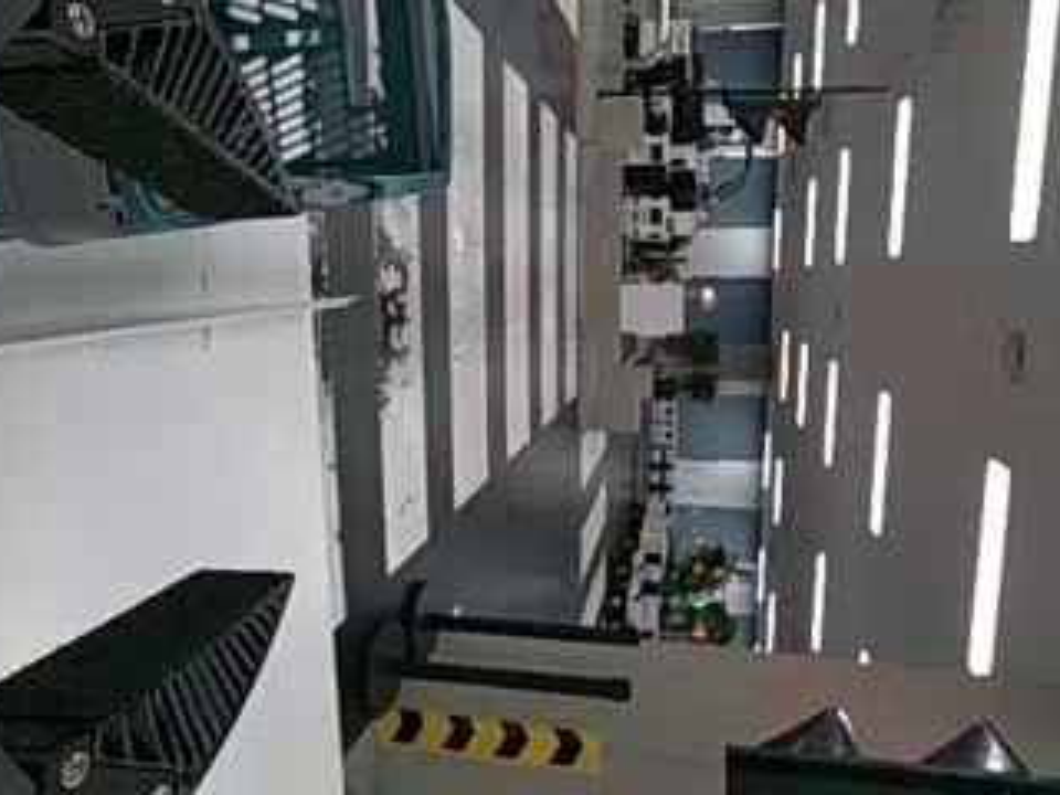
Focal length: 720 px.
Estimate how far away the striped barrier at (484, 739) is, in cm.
254.4
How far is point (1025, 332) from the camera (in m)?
3.56
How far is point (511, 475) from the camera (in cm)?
435.1
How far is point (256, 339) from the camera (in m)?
0.54
